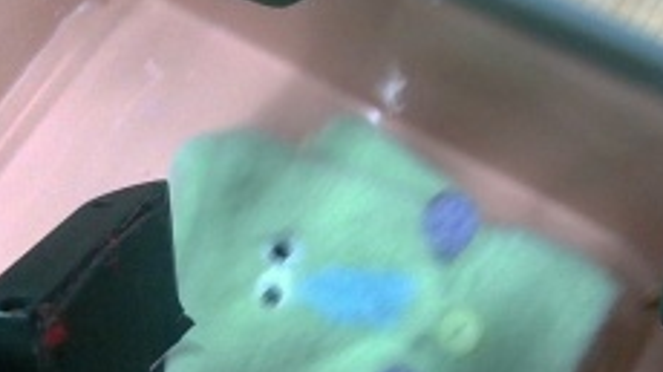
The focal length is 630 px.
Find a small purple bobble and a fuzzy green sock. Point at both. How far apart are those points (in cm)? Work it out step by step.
Small purple bobble: at (451, 217), depth ≈ 15.2 cm
Fuzzy green sock: at (399, 321), depth ≈ 14.7 cm
Gap in the image plane ≈ 2.8 cm
Depth gap = 15.2 - 14.7 = 0.5 cm
Distance = √(gap in the image plane² + depth gap²) = √(2.8² + 0.5²) = 2.8 cm
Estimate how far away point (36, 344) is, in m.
0.063
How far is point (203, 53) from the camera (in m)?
0.233
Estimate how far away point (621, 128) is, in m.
0.134
